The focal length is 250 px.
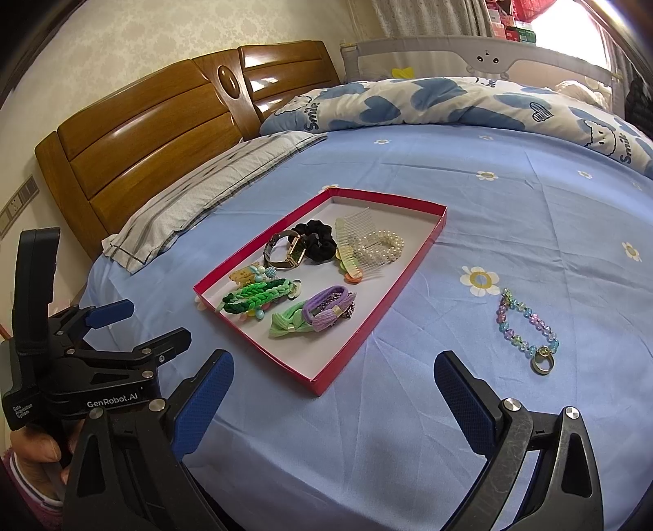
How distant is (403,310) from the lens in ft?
0.761

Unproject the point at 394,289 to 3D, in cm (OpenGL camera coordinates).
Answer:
(5.7, -0.8, -22.7)

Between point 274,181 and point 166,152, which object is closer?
point 274,181

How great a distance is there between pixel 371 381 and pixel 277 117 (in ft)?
3.432

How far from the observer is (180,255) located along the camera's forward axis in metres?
0.427

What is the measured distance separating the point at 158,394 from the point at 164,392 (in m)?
0.146

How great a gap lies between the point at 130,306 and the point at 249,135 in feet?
3.497

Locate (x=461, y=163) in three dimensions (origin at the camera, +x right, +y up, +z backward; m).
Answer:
(0.282, 0.254, -0.451)

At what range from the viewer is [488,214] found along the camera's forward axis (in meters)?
0.312

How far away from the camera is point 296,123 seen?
850mm

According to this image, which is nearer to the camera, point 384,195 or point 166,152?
point 384,195

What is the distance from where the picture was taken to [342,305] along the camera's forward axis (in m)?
0.221

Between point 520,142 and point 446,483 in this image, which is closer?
point 446,483

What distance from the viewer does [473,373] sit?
0.168m

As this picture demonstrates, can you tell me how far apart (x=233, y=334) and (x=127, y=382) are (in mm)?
156

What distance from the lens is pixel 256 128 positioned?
3.288 feet

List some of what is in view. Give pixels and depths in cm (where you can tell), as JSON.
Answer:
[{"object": "pearl bracelet", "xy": [388, 241]}, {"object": "shallow red tray", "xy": [412, 266], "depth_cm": 25.2}, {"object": "watch", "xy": [292, 249], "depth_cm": 30.4}, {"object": "green braided band", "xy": [253, 296]}, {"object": "ring", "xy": [534, 366]}]

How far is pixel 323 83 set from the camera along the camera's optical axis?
4.143 feet
